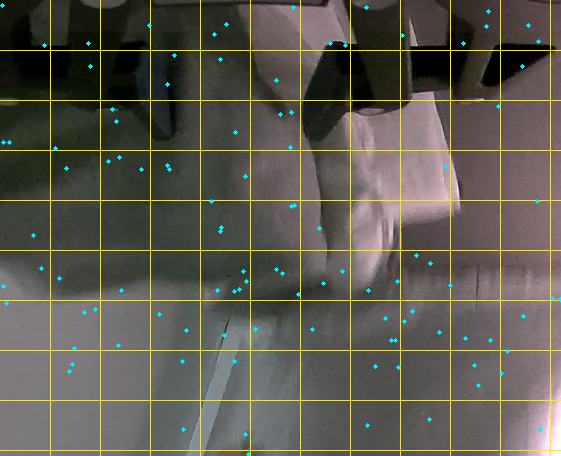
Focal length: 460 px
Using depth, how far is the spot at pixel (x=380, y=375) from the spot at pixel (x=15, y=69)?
Close to 407 mm.
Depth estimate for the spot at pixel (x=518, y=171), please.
About 324 mm from the camera.
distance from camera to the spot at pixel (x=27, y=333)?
312 mm, roughly.
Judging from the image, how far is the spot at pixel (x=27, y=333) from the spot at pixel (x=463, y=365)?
379 mm
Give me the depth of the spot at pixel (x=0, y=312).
294 mm, roughly.
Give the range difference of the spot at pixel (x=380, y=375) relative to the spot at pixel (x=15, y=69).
The spot at pixel (x=380, y=375) is farther by 340 mm.
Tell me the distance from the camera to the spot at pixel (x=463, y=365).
Approximately 391 mm.
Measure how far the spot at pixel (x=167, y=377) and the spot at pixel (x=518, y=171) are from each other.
Around 371 mm.
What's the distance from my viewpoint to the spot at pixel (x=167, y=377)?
It's roughly 432 mm from the lens.
